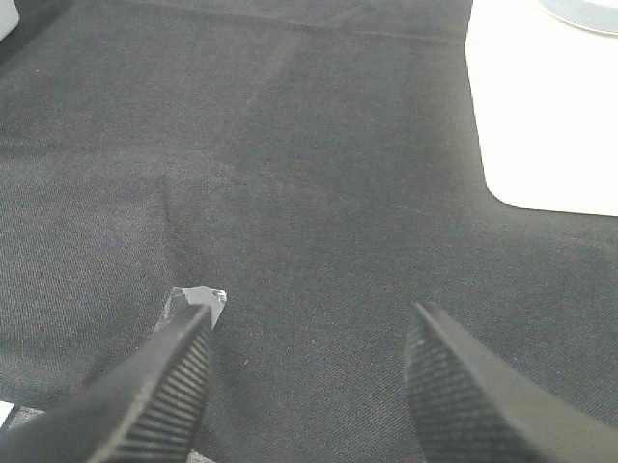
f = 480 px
<question>How much farther forward along the gripper's axis is the black table cloth located at x=290, y=175 than the fingertips?</question>
<answer>The black table cloth located at x=290, y=175 is 27.5 centimetres ahead.</answer>
<question>Gripper pointing at the black table cloth located at x=290, y=175 with under 1.7 centimetres of offset from its axis? Yes or no?</question>
<answer>no</answer>
